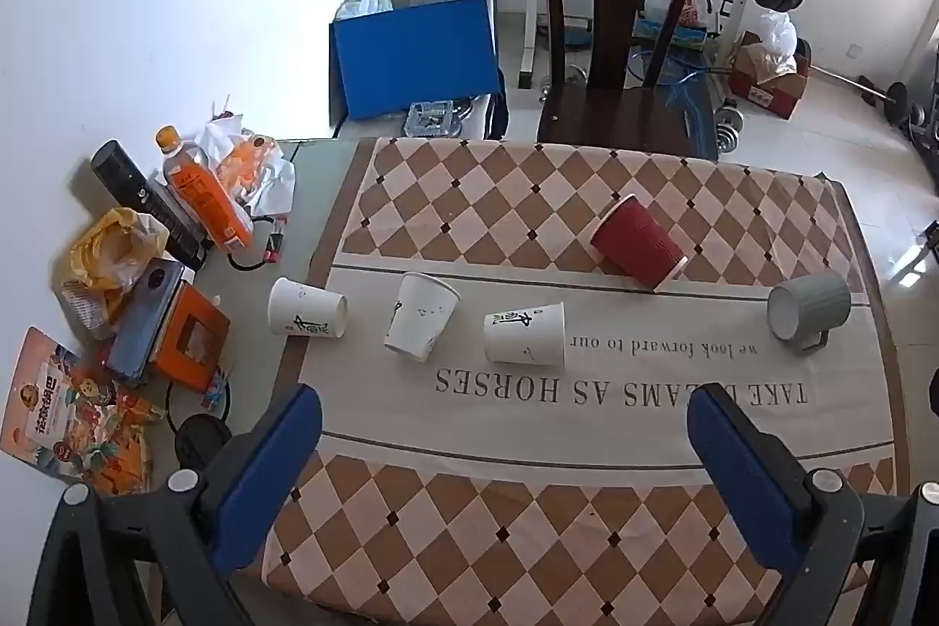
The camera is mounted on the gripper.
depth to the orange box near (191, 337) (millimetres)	460
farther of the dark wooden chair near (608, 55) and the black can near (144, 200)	dark wooden chair
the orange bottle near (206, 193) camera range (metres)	0.501
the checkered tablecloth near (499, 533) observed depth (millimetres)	411
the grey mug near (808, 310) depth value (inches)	18.2
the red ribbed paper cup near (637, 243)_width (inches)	3.0
